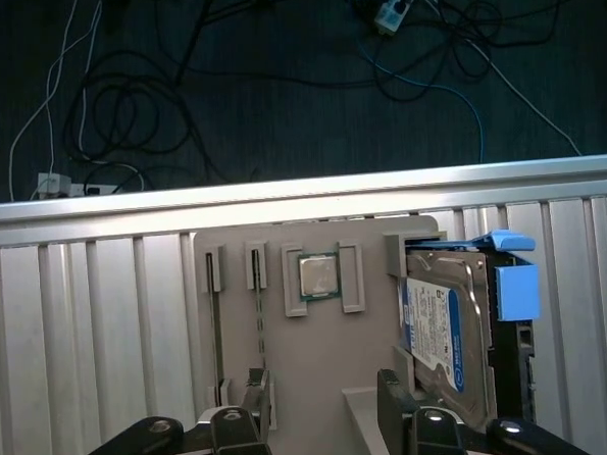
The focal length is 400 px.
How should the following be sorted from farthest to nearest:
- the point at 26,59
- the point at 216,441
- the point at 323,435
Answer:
the point at 26,59 > the point at 323,435 > the point at 216,441

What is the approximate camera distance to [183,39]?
1187 millimetres

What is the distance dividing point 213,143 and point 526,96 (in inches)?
37.92

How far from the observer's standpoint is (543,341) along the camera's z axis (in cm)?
35.6

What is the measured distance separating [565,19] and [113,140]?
1.426 metres

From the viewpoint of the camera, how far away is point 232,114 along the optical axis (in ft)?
3.888

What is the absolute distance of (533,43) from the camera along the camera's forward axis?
1237mm

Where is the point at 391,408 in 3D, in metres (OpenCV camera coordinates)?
(0.028, 0.057, 0.126)

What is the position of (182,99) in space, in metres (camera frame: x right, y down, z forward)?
(-0.357, -0.377, 1.182)

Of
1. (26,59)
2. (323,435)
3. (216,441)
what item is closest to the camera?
(216,441)

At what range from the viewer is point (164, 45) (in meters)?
1.185

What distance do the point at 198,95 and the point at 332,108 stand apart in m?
0.396

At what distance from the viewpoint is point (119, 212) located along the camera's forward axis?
13.51 inches

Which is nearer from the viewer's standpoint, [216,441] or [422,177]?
[216,441]

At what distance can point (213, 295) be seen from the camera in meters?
0.324

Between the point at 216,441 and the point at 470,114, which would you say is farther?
the point at 470,114

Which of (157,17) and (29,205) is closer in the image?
(29,205)

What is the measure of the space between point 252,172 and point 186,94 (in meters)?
0.304

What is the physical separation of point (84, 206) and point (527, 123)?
1283 mm

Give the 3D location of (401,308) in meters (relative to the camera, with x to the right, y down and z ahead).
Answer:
(0.080, 0.066, 0.329)

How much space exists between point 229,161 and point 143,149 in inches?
10.03

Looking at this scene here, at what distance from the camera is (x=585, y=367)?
14.04 inches

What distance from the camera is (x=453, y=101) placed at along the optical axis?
1.221 meters
